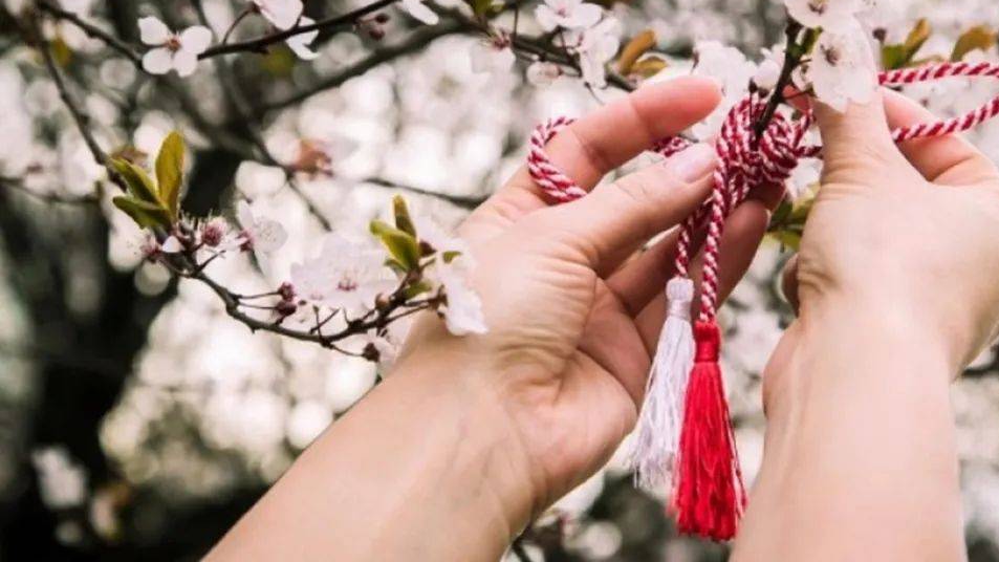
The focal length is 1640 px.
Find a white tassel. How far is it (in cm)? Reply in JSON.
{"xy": [666, 392], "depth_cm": 59.9}
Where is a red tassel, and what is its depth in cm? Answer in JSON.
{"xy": [707, 449], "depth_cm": 58.3}
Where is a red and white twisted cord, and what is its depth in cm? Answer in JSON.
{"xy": [764, 157], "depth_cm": 62.3}
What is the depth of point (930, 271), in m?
0.58
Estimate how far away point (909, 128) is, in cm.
63.3
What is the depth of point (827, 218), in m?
0.60
